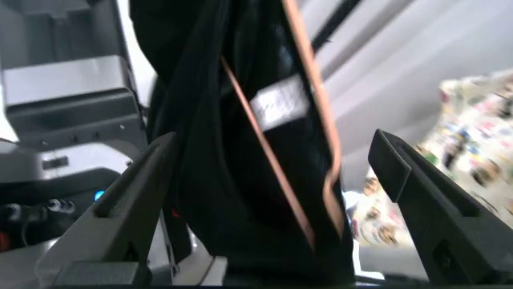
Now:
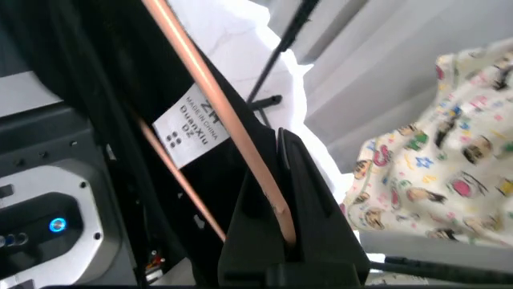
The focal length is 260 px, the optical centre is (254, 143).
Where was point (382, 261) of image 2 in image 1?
[382, 278]
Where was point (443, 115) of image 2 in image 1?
[450, 138]
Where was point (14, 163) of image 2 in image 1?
[69, 138]
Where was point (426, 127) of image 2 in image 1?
[434, 148]
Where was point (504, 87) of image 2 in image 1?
[508, 115]
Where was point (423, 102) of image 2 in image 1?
[429, 128]
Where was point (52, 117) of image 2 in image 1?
[107, 101]
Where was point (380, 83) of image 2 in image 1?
[388, 107]
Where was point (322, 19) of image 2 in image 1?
[337, 43]
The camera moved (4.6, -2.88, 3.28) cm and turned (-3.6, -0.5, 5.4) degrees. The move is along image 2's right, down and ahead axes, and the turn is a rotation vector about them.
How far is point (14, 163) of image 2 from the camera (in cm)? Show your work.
Same point in image 1: (69, 138)
Lens distortion: small
Without the rotation = (69, 138) rotated by (3.6, 0.5, -5.4) degrees = (72, 139)
Shift in x = 72 - 14 = 58 px
Pixels from centre = 72 - 254 = -182 px
Depth = (focal length * move right - pixels from centre * move ahead) / shift = (260 * 4.6 - (-182) * 3.28) / 58 = (1196 - (-596.96)) / 58 = 1792.96 / 58 = 30.9 cm
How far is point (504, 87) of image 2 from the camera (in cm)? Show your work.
Same point in image 1: (508, 115)
Lens distortion: too large to triangulate
Depth: about 40.2 cm
